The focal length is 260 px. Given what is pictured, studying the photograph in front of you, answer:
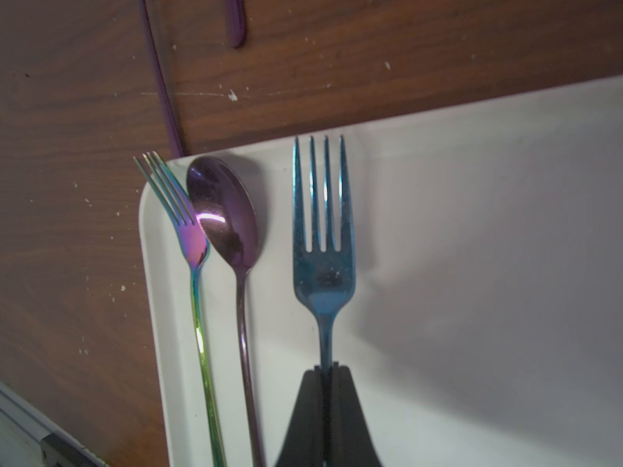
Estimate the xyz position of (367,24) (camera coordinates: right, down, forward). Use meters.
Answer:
(0.022, -0.077, 0.104)

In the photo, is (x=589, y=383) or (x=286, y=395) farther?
(x=286, y=395)

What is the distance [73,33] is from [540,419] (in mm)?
341

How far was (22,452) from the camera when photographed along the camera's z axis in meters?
0.37

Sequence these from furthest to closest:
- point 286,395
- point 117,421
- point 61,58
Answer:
point 117,421 → point 61,58 → point 286,395

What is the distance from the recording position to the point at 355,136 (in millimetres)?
103

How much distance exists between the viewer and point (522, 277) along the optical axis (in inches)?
3.46

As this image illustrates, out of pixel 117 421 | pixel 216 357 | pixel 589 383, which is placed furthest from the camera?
pixel 117 421

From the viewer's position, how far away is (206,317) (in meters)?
0.16

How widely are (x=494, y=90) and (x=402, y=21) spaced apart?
42 mm

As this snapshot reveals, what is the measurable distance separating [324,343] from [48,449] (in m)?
0.42

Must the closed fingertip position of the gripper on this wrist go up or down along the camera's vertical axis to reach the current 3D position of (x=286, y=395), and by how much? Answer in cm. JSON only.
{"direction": "down", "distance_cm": 3.0}

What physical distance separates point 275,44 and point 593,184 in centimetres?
13.1

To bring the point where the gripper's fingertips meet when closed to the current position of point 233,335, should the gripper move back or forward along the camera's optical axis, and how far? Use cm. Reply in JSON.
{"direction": "forward", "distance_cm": 5.9}

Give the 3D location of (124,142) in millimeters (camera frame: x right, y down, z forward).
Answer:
(-130, -59, 185)

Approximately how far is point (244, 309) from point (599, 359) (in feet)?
0.47

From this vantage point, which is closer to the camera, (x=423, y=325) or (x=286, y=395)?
(x=423, y=325)

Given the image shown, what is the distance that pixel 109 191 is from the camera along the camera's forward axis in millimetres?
202

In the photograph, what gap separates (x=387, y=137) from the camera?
9.9 centimetres

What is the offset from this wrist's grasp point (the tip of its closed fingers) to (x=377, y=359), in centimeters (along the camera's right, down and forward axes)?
(2.7, 0.1, 2.0)

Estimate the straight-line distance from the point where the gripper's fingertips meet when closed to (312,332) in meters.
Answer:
0.04

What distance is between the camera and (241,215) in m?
0.12

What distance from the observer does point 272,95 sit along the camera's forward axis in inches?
5.01

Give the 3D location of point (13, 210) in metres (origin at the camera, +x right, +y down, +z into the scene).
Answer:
(-0.336, -0.024, 0.302)

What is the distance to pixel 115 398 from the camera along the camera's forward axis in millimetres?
235

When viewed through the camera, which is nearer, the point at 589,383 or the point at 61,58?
the point at 589,383
